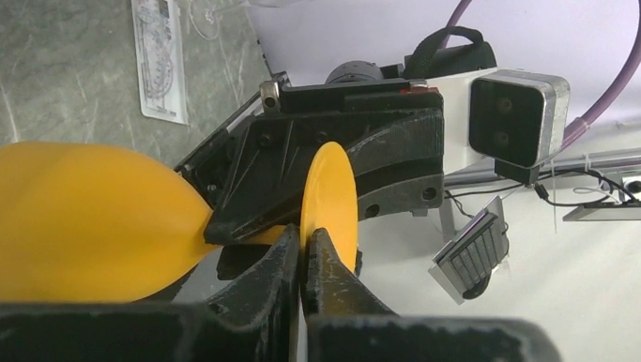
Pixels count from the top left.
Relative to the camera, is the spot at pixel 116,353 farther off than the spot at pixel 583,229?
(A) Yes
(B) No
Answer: B
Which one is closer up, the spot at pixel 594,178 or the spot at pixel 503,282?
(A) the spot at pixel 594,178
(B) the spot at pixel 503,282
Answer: A
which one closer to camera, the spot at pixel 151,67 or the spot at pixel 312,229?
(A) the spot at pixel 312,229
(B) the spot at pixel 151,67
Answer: A
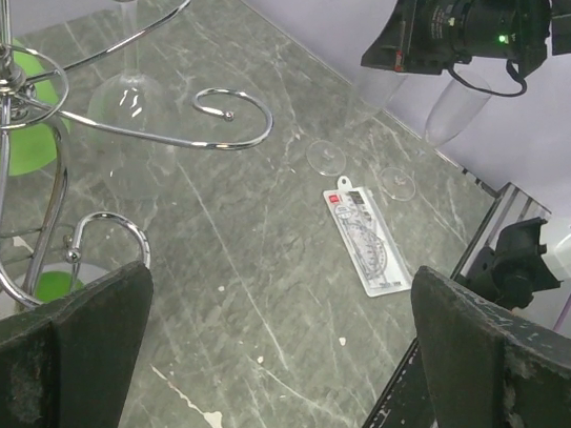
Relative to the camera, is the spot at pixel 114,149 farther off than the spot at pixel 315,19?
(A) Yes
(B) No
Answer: B
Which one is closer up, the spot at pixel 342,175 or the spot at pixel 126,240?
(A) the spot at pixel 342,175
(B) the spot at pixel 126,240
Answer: B
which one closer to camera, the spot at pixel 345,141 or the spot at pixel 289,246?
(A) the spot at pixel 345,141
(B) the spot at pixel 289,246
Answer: B
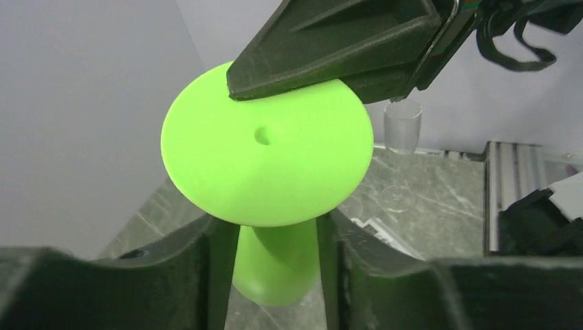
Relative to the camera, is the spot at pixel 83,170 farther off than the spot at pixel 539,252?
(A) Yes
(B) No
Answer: A
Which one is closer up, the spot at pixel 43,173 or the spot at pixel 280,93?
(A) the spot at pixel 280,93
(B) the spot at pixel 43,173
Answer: A
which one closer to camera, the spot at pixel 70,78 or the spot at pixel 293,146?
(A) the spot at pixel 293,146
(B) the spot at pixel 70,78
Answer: A
